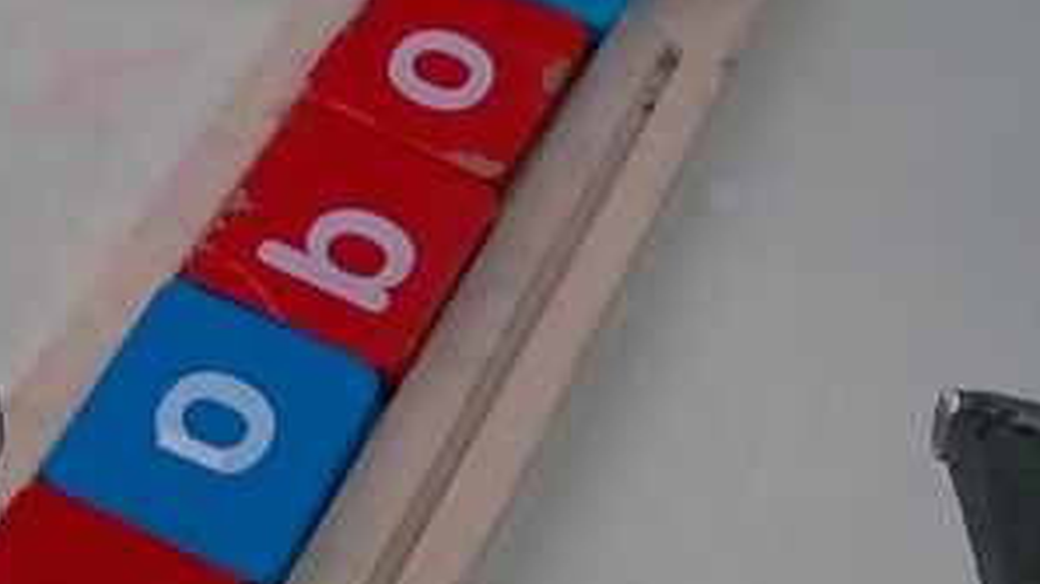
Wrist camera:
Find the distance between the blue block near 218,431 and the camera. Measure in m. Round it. 0.17 metres
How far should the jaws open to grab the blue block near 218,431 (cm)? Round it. 3 centimetres
